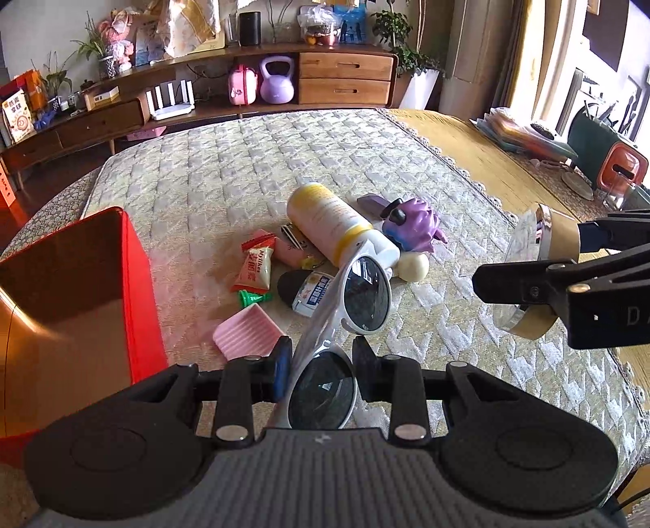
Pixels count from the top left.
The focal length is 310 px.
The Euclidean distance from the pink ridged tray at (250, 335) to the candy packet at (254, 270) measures 5.3 centimeters.
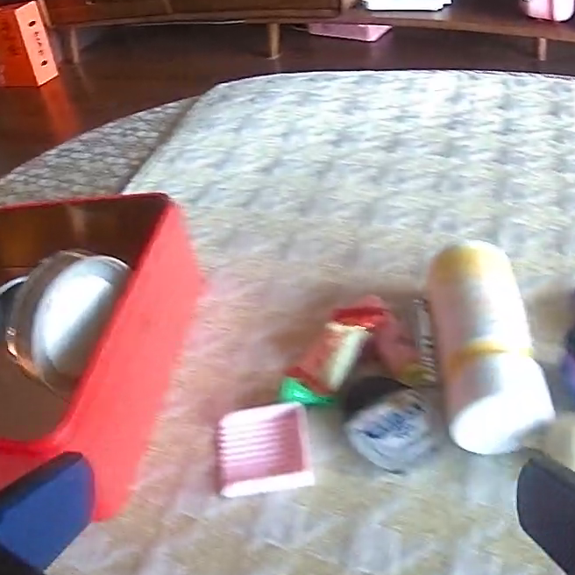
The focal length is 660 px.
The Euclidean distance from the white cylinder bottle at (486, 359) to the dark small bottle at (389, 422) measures 5.2 centimeters.
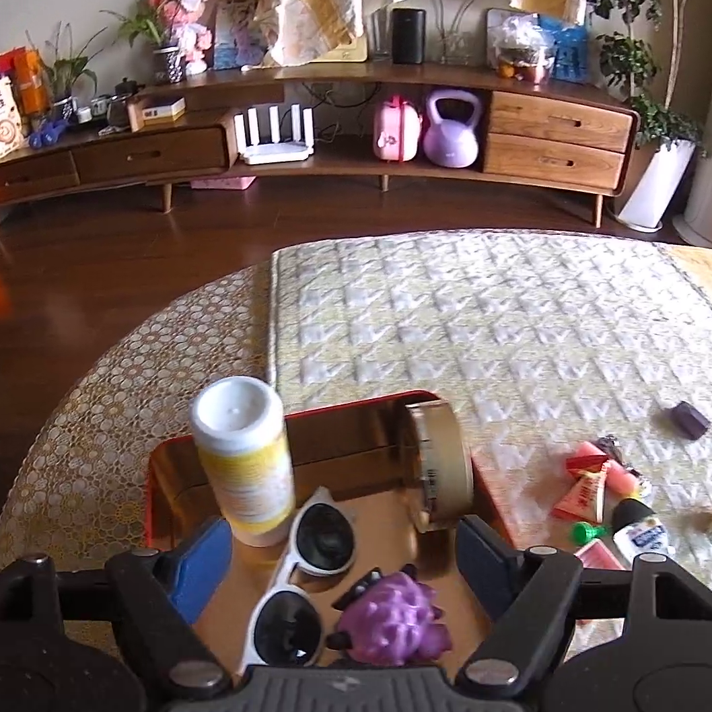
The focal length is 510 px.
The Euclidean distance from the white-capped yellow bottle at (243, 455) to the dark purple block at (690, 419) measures 35.8 centimeters.
